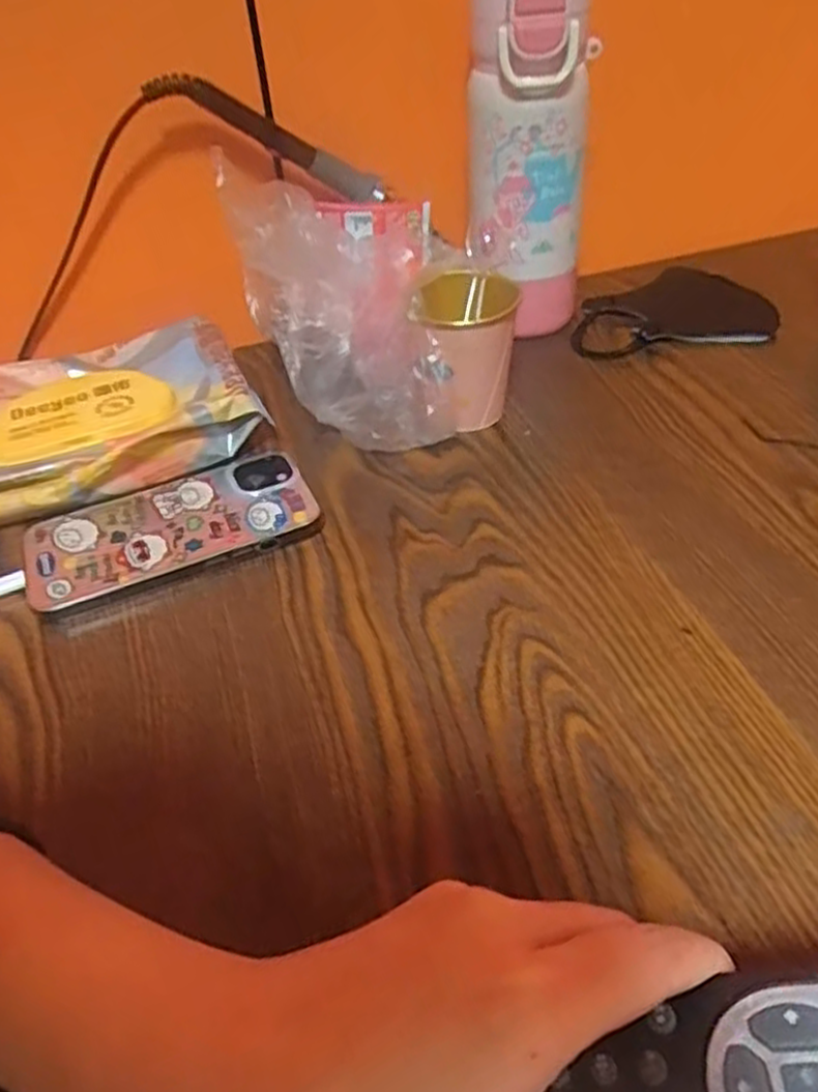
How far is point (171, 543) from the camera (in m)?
0.409
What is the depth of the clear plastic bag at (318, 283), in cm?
47.5
